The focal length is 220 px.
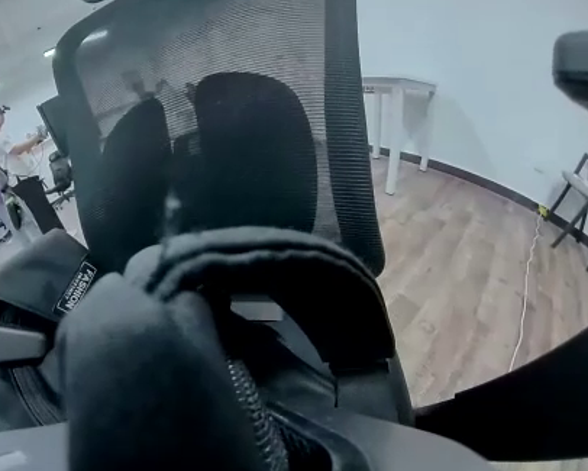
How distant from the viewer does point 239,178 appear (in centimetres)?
25.9

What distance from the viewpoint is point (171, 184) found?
261mm

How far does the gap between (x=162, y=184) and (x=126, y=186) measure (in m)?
0.06

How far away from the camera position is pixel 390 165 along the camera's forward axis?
1.52m

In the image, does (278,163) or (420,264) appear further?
(420,264)

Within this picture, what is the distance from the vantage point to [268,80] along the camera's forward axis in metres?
0.24

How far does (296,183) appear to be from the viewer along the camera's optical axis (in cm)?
25.8

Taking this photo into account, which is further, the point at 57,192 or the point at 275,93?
the point at 57,192

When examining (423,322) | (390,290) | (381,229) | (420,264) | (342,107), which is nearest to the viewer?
(342,107)

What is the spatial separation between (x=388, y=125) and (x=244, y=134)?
2.38m

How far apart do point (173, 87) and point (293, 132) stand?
0.17 m

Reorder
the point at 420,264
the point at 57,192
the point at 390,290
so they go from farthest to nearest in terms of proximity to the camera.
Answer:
the point at 57,192, the point at 420,264, the point at 390,290

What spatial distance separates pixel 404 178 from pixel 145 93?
1975mm

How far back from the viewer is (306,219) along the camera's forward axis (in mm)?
267

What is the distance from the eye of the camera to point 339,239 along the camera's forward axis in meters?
0.27

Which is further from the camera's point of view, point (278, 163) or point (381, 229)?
point (381, 229)

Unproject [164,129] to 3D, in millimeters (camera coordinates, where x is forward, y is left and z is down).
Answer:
(245, 157, -146)

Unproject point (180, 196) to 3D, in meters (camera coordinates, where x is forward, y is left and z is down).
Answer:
(0.264, 0.145, -0.056)

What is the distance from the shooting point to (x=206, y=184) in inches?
10.27

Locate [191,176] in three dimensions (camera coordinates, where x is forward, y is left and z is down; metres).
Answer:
(0.259, 0.125, -0.080)

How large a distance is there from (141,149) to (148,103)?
0.07 meters

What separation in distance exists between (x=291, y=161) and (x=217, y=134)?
9.4 cm

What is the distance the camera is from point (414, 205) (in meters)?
1.48
